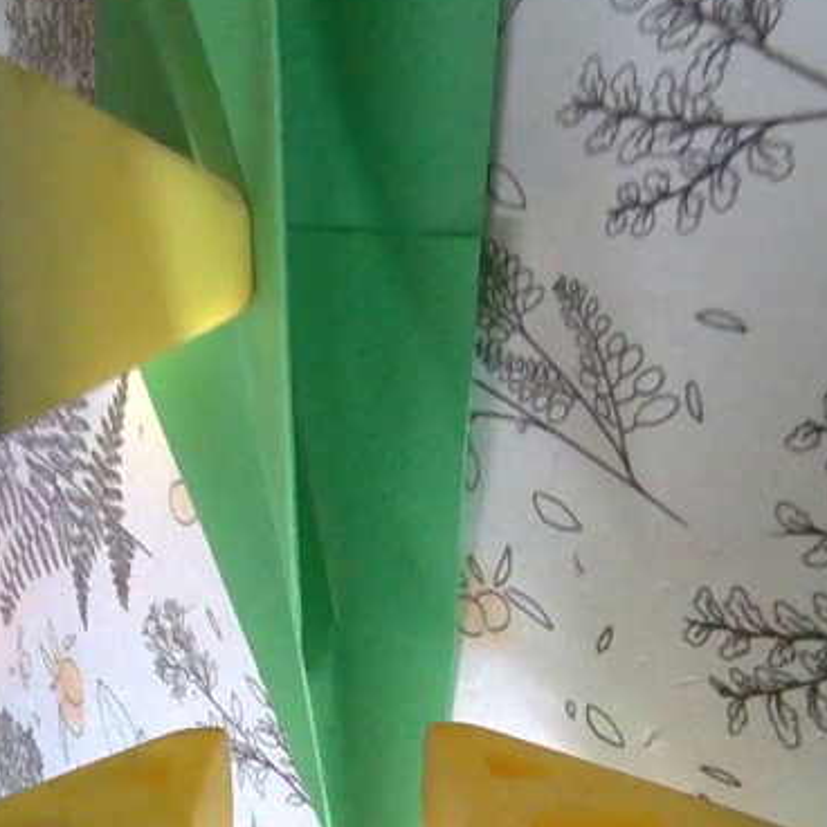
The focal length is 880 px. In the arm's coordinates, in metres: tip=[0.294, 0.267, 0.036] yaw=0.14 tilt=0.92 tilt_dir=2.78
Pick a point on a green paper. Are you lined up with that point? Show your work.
Green paper: at (317, 28)
Spot straight below the gripper: (472, 710)
Gap right in the picture ≈ -0.015 m
Gap up in the picture ≈ 0.085 m
Picture right, in the arm's axes = (cos(yaw), sin(yaw)) = (cos(0.14), sin(0.14)) = (0.990, 0.140)
Picture up, in the arm's axes = (-sin(yaw), cos(yaw)) = (-0.140, 0.990)
Move = gap right * picture right + gap up * picture up = -0.015 * (0.990, 0.140) + 0.085 * (-0.140, 0.990) = (-0.027, 0.082) m
New position = tip + move = (0.294, 0.267) + (-0.027, 0.082) = (0.267, 0.349) m
Length of the move = sqrt((-0.027)^2 + 0.082^2) = 0.086 m
Lined up (within 0.02 m)? 0.086 >= 0.02, so no
